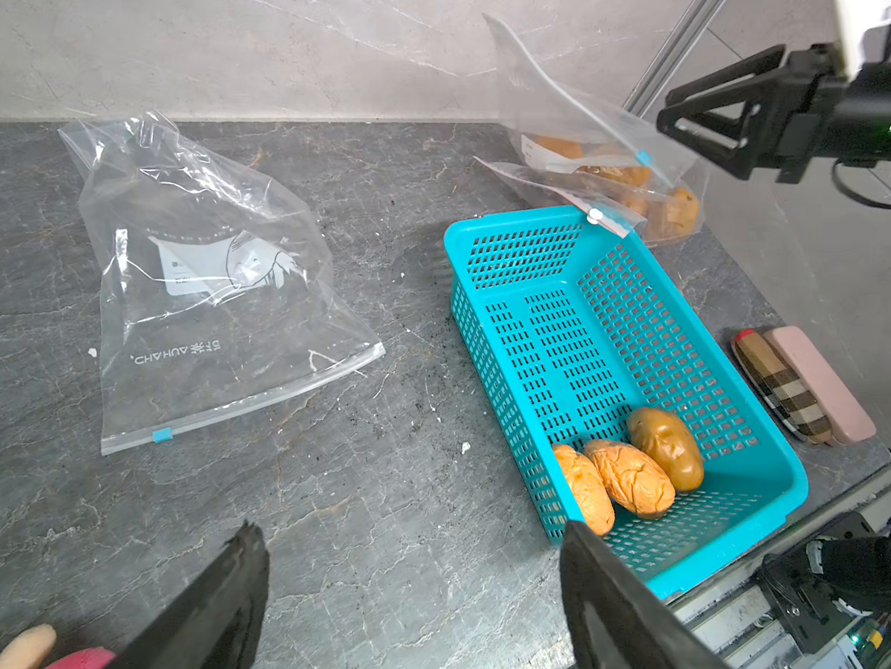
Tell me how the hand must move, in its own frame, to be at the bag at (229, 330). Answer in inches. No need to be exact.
8in to the left, then 4in down, then 12in forward.
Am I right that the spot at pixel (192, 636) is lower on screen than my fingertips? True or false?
True.
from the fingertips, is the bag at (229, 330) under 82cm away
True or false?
True.
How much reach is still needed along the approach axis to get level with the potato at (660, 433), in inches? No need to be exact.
Around 10in.
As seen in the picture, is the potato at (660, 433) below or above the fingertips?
Above.
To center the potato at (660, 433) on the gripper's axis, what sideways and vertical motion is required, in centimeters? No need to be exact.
26cm to the right, then 19cm down.
